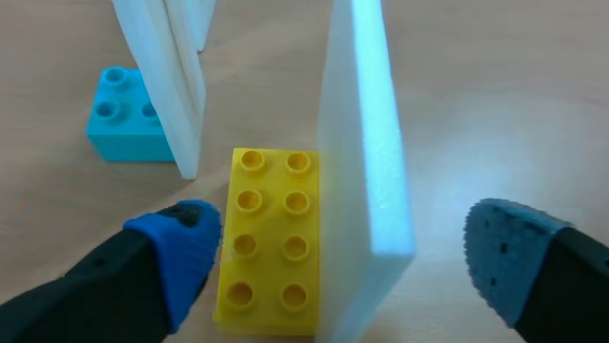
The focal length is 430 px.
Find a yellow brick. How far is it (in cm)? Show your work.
Pixel: (270, 238)
Endpoints: (265, 335), (274, 149)
Apparent size = √((274 − 265)² + (335 − 149)²) = 186 px
Real size ≈ 6.4 cm
Depth = focal length × real size ÷ apparent size = 430 × 6.4 ÷ 186 = 14.8 cm
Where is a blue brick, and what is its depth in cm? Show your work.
Pixel: (127, 127)
Endpoints: (102, 72), (136, 162)
Apparent size = √((136 − 102)² + (162 − 72)²) = 96 px
Real size ≈ 3.5 cm
Depth = focal length × real size ÷ apparent size = 430 × 3.5 ÷ 96 = 15.7 cm
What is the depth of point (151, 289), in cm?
9.4
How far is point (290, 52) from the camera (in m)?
0.197
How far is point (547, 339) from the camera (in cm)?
9.2
